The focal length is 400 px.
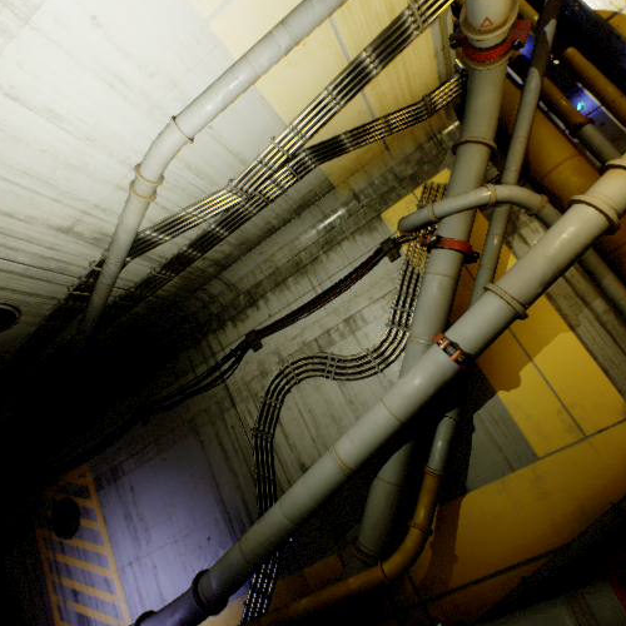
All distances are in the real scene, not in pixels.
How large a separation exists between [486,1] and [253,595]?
900 centimetres

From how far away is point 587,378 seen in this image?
17.8ft

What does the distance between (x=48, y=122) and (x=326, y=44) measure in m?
3.02

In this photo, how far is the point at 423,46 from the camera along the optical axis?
5.19m

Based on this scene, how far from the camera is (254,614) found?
267 inches

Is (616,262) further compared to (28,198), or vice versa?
(616,262)

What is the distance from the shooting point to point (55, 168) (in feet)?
14.3

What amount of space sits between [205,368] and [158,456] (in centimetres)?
205

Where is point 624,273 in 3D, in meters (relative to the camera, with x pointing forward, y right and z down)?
(5.34, 4.18, -0.53)

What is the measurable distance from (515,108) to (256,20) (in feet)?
13.9

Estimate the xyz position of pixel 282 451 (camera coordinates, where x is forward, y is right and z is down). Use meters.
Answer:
(7.04, -0.54, 2.44)

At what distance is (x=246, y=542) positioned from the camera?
5.76 meters

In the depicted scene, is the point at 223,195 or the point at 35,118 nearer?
the point at 35,118

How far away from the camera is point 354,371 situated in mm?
6659

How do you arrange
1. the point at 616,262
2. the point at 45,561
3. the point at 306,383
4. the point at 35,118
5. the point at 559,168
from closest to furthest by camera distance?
the point at 35,118 → the point at 616,262 → the point at 559,168 → the point at 306,383 → the point at 45,561

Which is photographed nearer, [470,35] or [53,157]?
[53,157]

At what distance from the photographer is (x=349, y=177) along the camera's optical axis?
22.6 feet

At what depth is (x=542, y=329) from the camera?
5.73 m

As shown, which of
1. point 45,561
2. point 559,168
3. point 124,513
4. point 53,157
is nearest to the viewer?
point 53,157

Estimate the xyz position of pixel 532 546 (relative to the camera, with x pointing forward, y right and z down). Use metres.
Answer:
(5.38, 2.98, 3.17)

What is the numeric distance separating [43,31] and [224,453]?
6497mm

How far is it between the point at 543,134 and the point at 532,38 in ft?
7.66

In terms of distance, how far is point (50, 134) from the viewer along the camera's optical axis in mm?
4030
